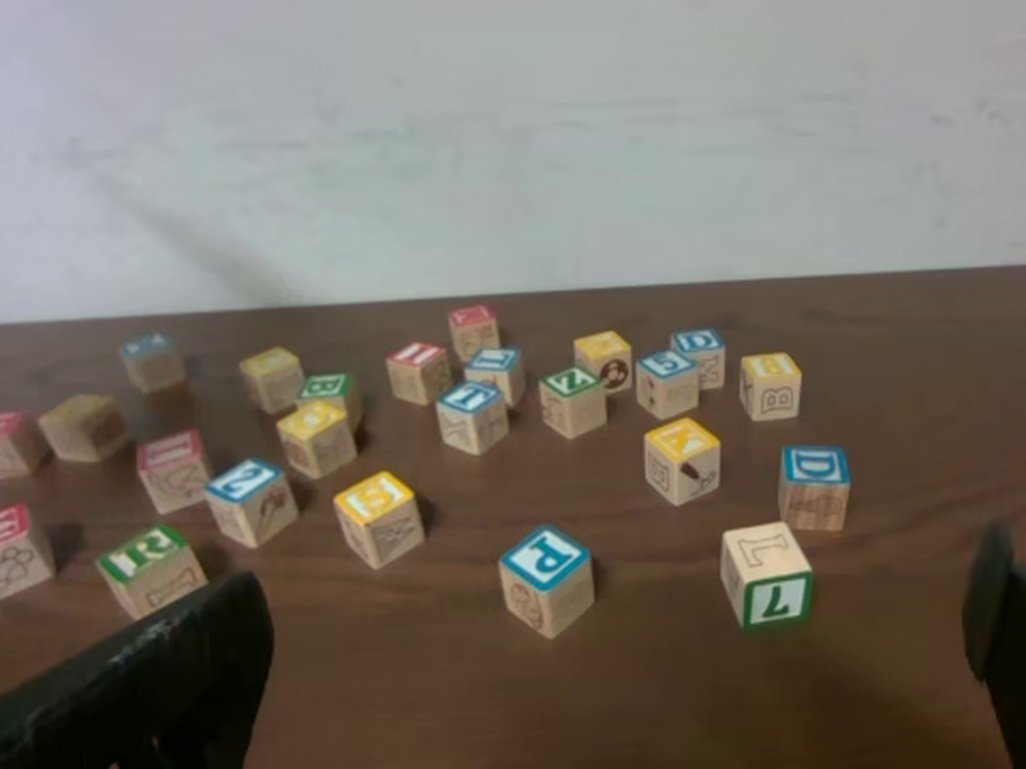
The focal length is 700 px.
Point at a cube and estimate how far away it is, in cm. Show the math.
Pixel: (764, 567)
Edge pixels: (757, 525), (775, 624)
Size in pixels = √((775 − 757)² + (624 − 525)²) = 101 px
Real size ≈ 4.2 cm
Distance from the camera = focal length × real size ÷ size in pixels = 700 × 4.2 ÷ 101 = 29.1 cm
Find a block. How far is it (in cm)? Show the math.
Pixel: (546, 565)
Edge pixels: (515, 547), (582, 613)
Size in pixels = √((582 − 515)² + (613 − 547)²) = 94 px
Real size ≈ 4.1 cm
Distance from the camera = focal length × real size ÷ size in pixels = 700 × 4.1 ÷ 94 = 30.5 cm
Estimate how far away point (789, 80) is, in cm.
55.0
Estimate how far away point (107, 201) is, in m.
0.571
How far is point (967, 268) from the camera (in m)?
0.632
